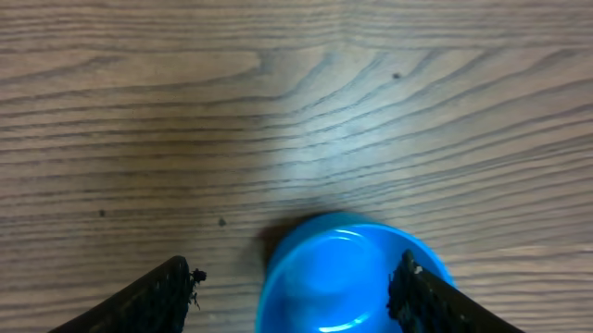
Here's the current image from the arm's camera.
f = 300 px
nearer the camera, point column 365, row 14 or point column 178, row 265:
Point column 178, row 265
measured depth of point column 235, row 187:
6 inches
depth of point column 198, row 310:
7 inches
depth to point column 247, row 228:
7 inches
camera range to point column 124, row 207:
6 inches
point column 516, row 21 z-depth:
7 inches
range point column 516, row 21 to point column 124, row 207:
10 inches
